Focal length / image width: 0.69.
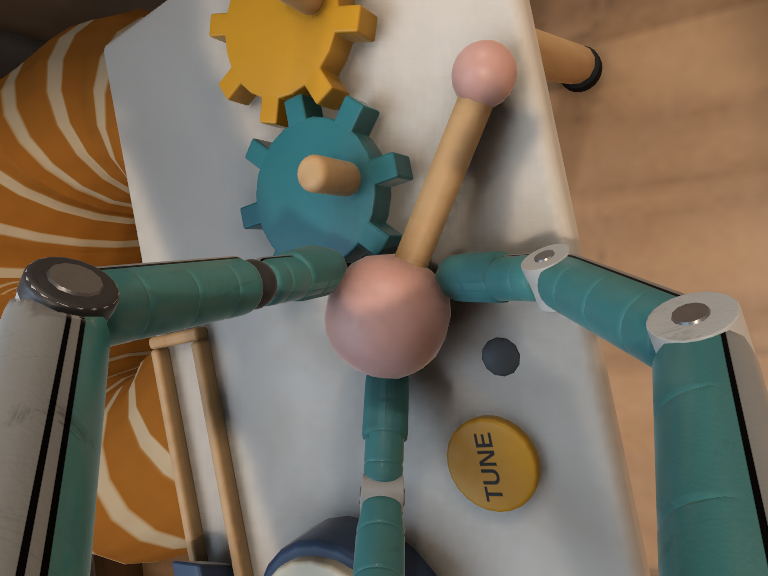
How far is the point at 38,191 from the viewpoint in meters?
0.47

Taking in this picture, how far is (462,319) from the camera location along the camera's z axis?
0.18 meters

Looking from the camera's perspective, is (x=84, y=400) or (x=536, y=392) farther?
(x=536, y=392)

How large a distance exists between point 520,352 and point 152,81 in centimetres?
21.3

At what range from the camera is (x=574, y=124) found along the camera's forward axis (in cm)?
40.2

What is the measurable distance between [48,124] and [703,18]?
502mm

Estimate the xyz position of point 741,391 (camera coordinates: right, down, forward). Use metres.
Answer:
(0.047, 0.014, 0.071)

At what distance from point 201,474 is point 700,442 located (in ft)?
0.80

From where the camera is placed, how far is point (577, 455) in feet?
0.55

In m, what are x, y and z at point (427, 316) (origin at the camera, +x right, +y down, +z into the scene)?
(0.013, 0.008, 0.159)

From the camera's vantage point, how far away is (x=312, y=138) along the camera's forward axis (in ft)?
0.64

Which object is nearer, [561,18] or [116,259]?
[561,18]

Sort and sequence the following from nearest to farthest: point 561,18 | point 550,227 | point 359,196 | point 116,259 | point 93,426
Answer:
point 93,426, point 550,227, point 359,196, point 561,18, point 116,259

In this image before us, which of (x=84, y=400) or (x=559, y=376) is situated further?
(x=559, y=376)

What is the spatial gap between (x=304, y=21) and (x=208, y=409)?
167 millimetres

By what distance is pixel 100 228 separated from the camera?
1.654 ft

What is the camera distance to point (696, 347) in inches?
3.22

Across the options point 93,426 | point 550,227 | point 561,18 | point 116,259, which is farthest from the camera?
point 116,259

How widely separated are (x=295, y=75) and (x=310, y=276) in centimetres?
9.0

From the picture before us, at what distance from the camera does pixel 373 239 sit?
18.6cm

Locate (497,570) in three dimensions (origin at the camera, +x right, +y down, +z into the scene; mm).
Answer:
(39, 97, 185)

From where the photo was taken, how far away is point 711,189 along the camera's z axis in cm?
36.0

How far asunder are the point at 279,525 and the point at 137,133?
0.20 meters
